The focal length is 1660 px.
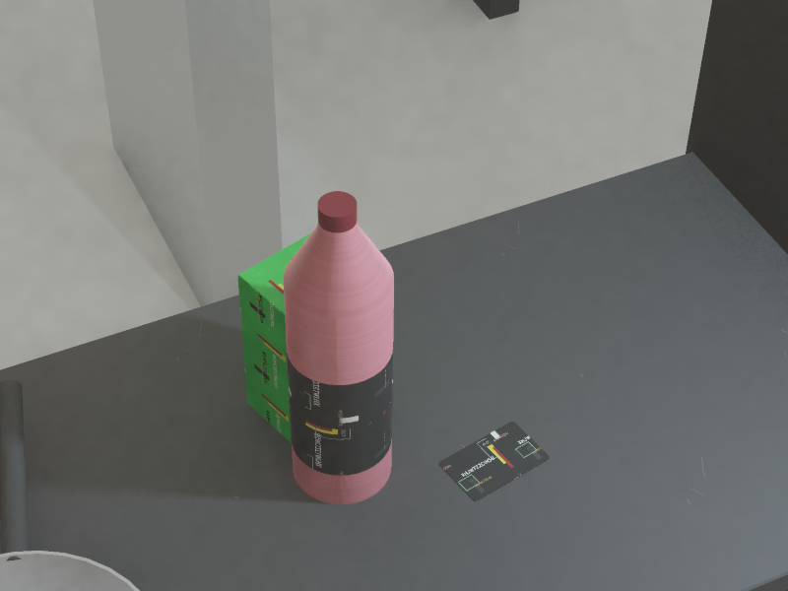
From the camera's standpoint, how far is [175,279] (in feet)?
9.81

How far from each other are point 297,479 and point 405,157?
183.6 cm

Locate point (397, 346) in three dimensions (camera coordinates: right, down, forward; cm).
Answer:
(0.3, 4.8, 158.3)

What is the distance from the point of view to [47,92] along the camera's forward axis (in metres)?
3.37

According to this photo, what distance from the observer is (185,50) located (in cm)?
248.1

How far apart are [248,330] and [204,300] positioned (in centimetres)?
145.8

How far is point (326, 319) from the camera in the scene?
4.221ft

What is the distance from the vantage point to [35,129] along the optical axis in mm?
3288

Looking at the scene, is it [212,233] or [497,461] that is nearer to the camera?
[497,461]

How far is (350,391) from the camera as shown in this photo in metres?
1.34

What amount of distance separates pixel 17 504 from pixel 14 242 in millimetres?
1741

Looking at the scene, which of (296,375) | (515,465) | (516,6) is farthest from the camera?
(516,6)

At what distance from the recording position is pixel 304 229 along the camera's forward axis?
3.09 metres

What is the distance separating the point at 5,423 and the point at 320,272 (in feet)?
1.11

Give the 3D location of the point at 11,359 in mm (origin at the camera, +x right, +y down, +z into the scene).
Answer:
(-656, 109, 2849)

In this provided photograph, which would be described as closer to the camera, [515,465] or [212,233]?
[515,465]

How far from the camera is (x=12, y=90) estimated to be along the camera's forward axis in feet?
11.08
